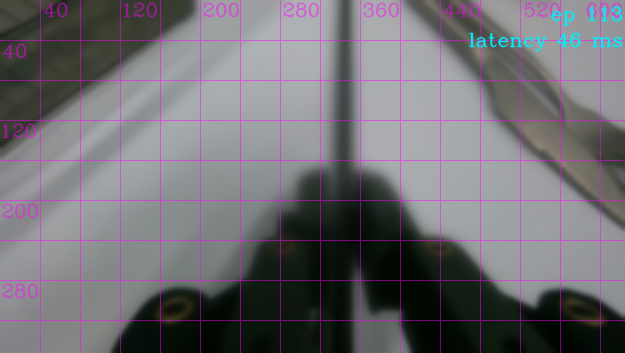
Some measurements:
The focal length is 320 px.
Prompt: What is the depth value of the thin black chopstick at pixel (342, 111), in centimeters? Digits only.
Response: 13.4

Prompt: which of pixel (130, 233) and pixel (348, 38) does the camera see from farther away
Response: pixel (348, 38)

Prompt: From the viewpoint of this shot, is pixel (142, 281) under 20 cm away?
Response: Yes

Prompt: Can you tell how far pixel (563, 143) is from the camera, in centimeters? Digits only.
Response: 13.4

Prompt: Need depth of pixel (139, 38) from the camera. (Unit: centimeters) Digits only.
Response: 13.7

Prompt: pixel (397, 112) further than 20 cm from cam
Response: No

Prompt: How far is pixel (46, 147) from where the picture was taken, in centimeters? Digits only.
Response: 11.8

